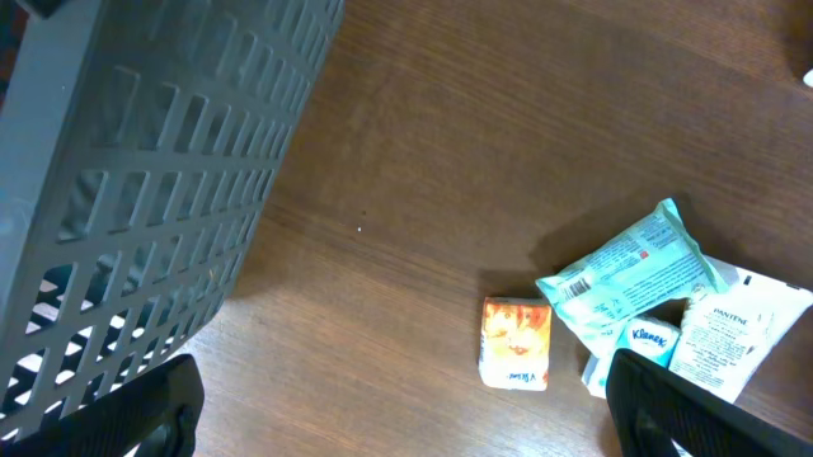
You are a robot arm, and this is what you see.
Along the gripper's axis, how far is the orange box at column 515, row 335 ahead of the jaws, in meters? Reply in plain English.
0.200 metres in the pointing direction.
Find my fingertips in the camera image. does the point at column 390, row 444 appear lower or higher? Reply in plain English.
In the camera image, the point at column 390, row 444 appears lower than the fingertips.
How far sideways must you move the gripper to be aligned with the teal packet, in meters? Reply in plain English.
Estimate: 0.186 metres to the right.
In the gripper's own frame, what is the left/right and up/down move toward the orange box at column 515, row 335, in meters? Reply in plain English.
The in-plane displacement from the gripper axis to the orange box at column 515, row 335 amounts to 0.089 metres to the right and 0.159 metres down.
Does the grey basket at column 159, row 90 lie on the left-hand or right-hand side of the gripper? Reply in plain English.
Left!
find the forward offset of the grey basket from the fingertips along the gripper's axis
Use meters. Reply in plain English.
It's 0.097 metres.
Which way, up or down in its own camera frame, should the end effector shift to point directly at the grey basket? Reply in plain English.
It has to go up to point at the grey basket.
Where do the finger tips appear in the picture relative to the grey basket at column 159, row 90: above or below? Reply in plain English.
The finger tips appear below the grey basket at column 159, row 90 in the picture.
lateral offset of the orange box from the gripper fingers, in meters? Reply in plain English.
Just about 0.089 metres to the right.
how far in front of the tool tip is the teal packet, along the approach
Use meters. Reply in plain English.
Looks like 0.202 metres.
